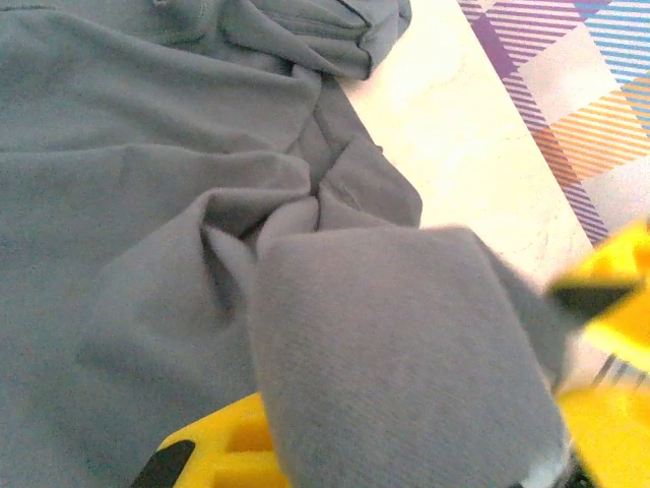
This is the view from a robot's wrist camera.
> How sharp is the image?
It is rather soft and grainy, with the gripper parts at the right edge blurred.
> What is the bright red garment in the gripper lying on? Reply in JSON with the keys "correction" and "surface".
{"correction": "The garment is grey, not bright red.", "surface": "a pale, cream-coloured surface"}
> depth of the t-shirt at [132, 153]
25.4 centimetres
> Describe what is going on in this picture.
A yellow gripper is holding up a bunched part of a grey garment, while the rest of it lies spread out and wrinkled. The garment rests on a pale surface. A patterned fabric with purple, blue and orange checks and stripes shows in the upper right corner.
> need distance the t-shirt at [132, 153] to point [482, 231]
31.9 centimetres
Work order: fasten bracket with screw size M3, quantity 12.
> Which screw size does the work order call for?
M3 screws
